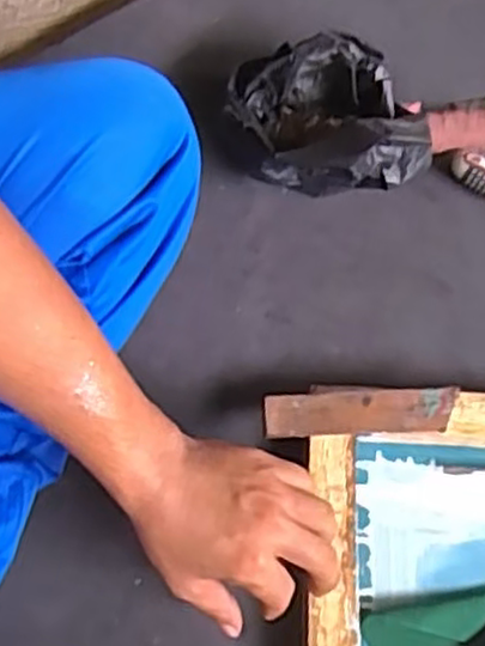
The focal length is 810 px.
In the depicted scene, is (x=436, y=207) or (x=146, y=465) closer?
(x=146, y=465)

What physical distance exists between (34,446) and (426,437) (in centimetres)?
30.3

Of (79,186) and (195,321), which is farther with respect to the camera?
(195,321)

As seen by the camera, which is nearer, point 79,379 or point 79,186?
point 79,379

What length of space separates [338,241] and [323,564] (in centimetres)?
28.8

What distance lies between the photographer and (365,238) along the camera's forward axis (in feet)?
2.35

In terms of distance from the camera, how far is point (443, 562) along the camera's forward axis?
0.64m

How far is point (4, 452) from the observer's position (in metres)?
0.58

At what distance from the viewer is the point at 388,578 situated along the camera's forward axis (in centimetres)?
62.9

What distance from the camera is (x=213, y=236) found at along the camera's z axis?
71.1 centimetres

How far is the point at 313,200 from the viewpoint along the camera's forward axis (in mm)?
721

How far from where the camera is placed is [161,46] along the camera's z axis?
29.75 inches

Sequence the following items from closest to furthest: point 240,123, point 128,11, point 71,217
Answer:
point 71,217, point 240,123, point 128,11

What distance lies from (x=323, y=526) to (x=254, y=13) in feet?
1.59

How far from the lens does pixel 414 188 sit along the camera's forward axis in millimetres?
722

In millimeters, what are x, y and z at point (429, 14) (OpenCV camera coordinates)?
(186, -306, 776)

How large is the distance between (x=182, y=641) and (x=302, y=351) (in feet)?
0.77

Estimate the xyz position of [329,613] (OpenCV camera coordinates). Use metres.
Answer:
(0.060, 0.197, 0.588)

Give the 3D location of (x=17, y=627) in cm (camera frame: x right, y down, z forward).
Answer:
(-15.8, 21.1, 59.9)

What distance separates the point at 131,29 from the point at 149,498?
0.46 meters

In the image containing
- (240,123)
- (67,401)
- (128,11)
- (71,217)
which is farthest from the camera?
(128,11)

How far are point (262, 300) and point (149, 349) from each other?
0.346 feet

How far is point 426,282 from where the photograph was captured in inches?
27.79
